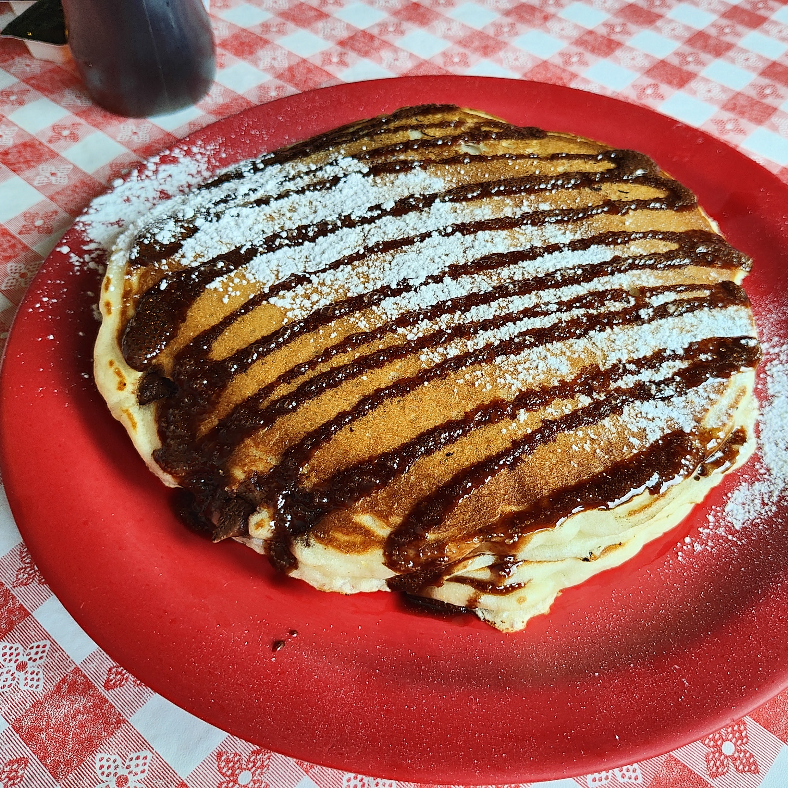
Q: how wide the pancake near (436, 357) is? (Unit: cm) Reply in plain English.
A: The pancake near (436, 357): about 20 centimeters.
Q: Work out how far the pancake near (436, 357) is from the camera's viewpoint. (Unit: cm) Reply in plain English.
A: That's 27 centimeters.
